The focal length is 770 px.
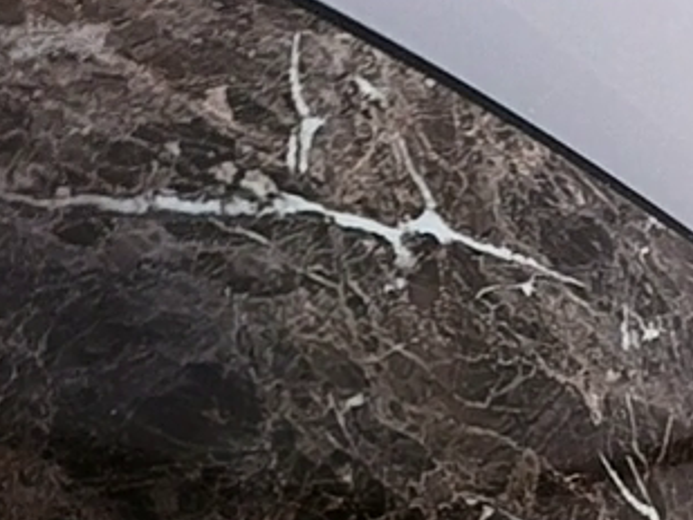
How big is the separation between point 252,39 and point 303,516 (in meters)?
0.18

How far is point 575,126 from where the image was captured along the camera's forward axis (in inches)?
16.90

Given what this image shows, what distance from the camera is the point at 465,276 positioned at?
321mm

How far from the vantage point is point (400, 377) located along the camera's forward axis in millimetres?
277

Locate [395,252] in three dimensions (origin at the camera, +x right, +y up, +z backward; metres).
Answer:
(0.019, 0.003, -0.302)

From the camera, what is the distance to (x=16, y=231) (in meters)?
0.21

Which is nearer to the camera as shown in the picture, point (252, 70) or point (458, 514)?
point (458, 514)

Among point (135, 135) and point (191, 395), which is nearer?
point (191, 395)

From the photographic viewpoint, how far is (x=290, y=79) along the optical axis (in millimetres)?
305

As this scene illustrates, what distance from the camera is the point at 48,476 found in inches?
7.48

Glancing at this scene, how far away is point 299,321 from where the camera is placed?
26.0 cm

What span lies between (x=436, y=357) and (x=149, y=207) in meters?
0.12

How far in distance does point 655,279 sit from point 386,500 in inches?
9.96

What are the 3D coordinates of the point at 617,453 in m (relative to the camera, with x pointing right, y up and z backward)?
(0.129, -0.090, -0.341)

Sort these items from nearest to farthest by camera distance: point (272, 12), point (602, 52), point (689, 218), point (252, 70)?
point (252, 70) → point (272, 12) → point (602, 52) → point (689, 218)

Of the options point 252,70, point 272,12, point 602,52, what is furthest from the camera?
point 602,52

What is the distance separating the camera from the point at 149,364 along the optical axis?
0.726ft

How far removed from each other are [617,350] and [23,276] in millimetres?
287

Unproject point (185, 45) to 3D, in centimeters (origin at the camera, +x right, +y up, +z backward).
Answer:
(-6.1, 8.1, -27.9)

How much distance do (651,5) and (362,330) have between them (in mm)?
227

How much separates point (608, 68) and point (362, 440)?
0.838 ft

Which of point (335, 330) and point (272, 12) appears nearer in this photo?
point (335, 330)

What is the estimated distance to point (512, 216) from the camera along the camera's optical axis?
14.13 inches
